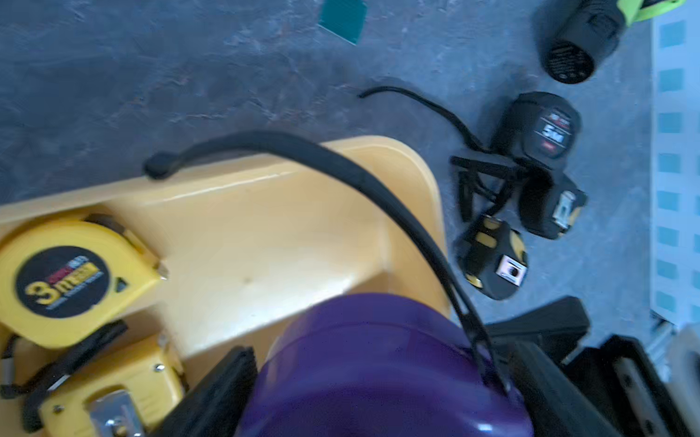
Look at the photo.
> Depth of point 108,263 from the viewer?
17 cm
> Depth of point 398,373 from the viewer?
7 cm
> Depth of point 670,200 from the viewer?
45 cm
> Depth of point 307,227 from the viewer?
24 cm
